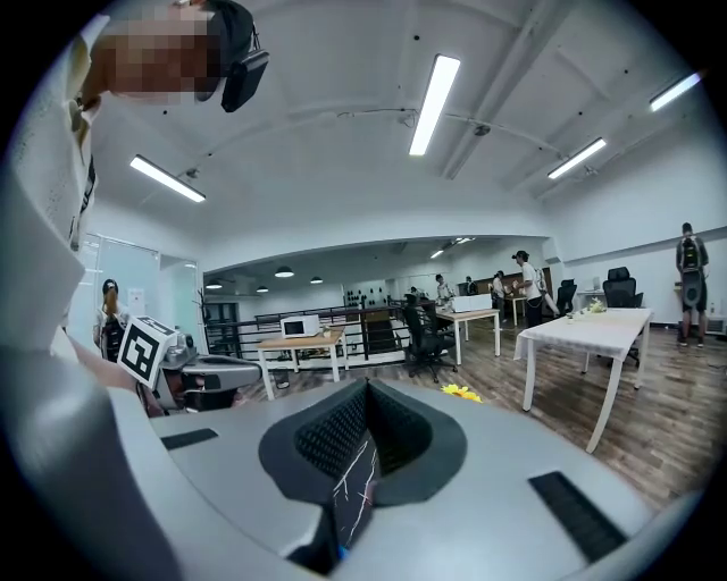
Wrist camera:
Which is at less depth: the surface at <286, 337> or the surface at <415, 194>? the surface at <286, 337>
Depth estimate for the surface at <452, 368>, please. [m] about 2.28 m
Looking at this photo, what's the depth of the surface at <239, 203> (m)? about 2.82 m
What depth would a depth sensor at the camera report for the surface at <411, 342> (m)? about 2.27 m
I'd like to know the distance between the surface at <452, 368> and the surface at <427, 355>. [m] about 0.44 m
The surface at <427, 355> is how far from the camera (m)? about 2.35 m
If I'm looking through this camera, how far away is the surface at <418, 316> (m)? about 2.16 m
